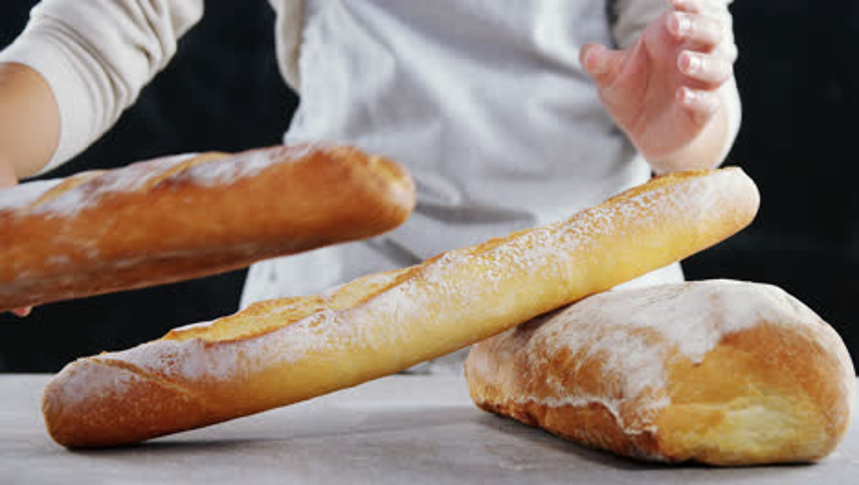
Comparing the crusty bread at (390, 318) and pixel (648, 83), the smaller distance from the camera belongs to the crusty bread at (390, 318).
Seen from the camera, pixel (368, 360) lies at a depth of 81.7 cm.
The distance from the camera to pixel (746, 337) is 76.1 cm.
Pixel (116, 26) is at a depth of 116.7 cm.
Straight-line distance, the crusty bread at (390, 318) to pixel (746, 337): 22.2 cm.
